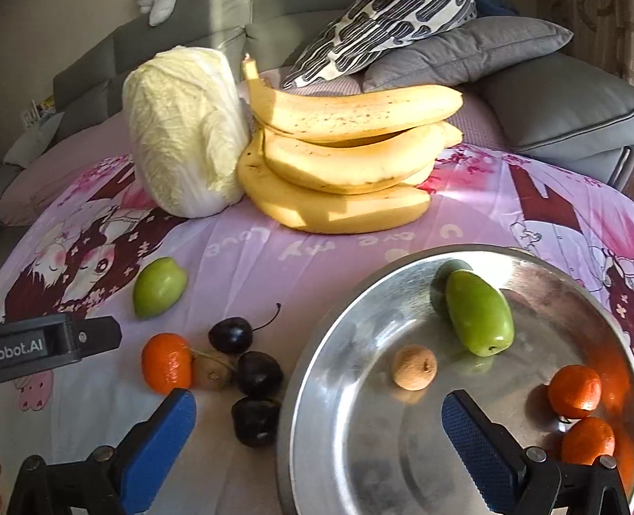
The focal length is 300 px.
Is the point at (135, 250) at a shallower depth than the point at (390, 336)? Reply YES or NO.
NO.
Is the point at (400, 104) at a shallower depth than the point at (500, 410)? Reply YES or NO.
NO.
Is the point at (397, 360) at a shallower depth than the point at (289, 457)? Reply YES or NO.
NO.
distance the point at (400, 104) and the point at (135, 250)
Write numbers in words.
Twenty-nine centimetres.
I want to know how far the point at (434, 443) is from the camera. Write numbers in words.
Thirteen centimetres.
